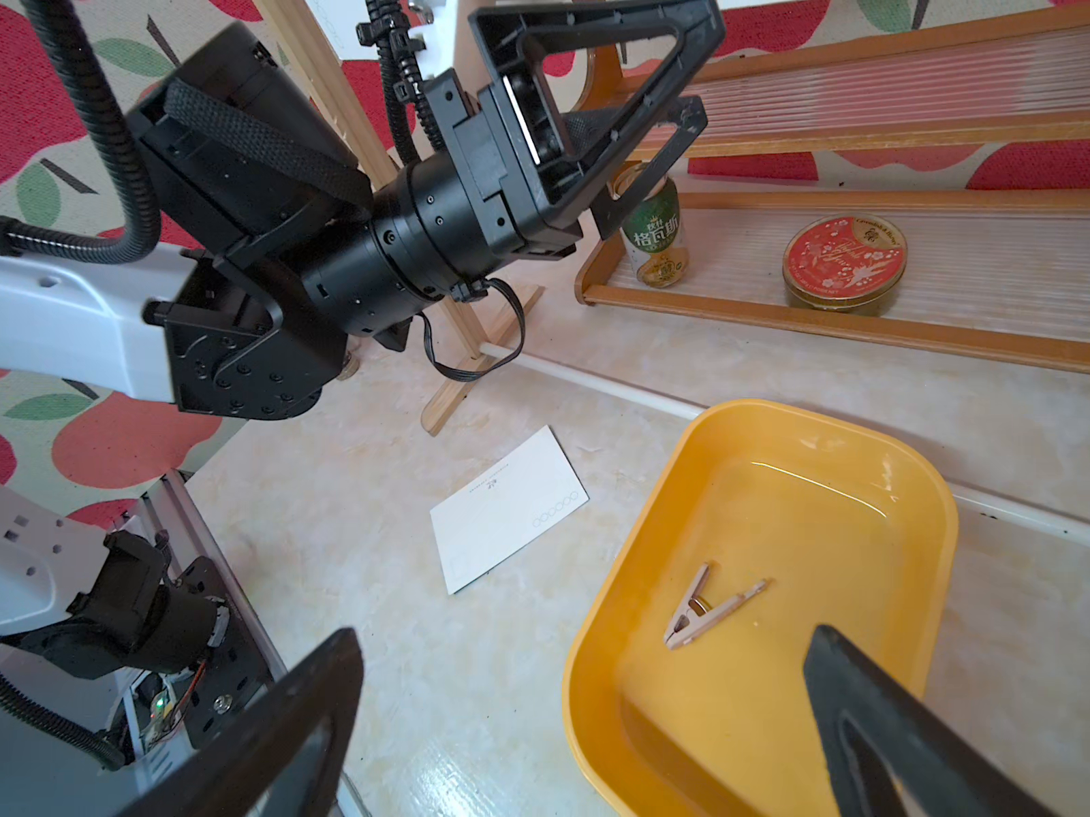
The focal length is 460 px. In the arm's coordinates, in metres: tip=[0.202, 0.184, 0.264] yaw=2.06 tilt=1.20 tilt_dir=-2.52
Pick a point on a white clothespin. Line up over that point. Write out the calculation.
White clothespin: pixel (695, 617)
Going straight down, the gripper lands at: (713, 766)
Offset right in the picture ≈ 0.003 m
Offset up in the picture ≈ 0.074 m
Picture right, in the arm's axes = (cos(yaw), sin(yaw)) = (cos(2.06), sin(2.06)) = (-0.470, 0.883)
Picture up, in the arm's axes = (-sin(yaw), cos(yaw)) = (-0.883, -0.470)
Move = offset right * picture right + offset up * picture up = 0.003 * (-0.470, 0.883) + 0.074 * (-0.883, -0.470) = (-0.067, -0.032) m
Target = tip + move = (0.202, 0.184) + (-0.067, -0.032) = (0.135, 0.152) m
Length of the move = sqrt((-0.067)^2 + (-0.032)^2) = 0.074 m
Lined up to begin with (within 0.02 m)? 0.074 >= 0.02, so no
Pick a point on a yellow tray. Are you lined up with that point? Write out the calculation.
Yellow tray: pixel (791, 498)
Going straight down, the gripper lands at: (713, 766)
Offset right in the picture ≈ 0.085 m
Offset up in the picture ≈ 0.149 m
Picture right, in the arm's axes = (cos(yaw), sin(yaw)) = (cos(2.06), sin(2.06)) = (-0.470, 0.883)
Picture up, in the arm's axes = (-sin(yaw), cos(yaw)) = (-0.883, -0.470)
Move = offset right * picture right + offset up * picture up = 0.085 * (-0.470, 0.883) + 0.149 * (-0.883, -0.470) = (-0.172, 0.005) m
Target = tip + move = (0.202, 0.184) + (-0.172, 0.005) = (0.030, 0.189) m
Length of the move = sqrt((-0.172)^2 + 0.005^2) = 0.172 m
Lined up (within 0.02 m)? 0.172 >= 0.02, so no
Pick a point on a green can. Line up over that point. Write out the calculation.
Green can: pixel (650, 231)
Going straight down, the gripper lands at: (713, 766)
Offset right in the picture ≈ 0.019 m, ignoring height (the point only appears left of the landing spot because of the viewpoint)
Offset up in the picture ≈ 0.395 m
Picture right, in the arm's axes = (cos(yaw), sin(yaw)) = (cos(2.06), sin(2.06)) = (-0.470, 0.883)
Picture up, in the arm's axes = (-sin(yaw), cos(yaw)) = (-0.883, -0.470)
Move = offset right * picture right + offset up * picture up = 0.019 * (-0.470, 0.883) + 0.395 * (-0.883, -0.470) = (-0.358, -0.169) m
Target = tip + move = (0.202, 0.184) + (-0.358, -0.169) = (-0.156, 0.015) m
Length of the move = sqrt((-0.358)^2 + (-0.169)^2) = 0.396 m
Lined up to begin with (within 0.02 m)? 0.396 >= 0.02, so no
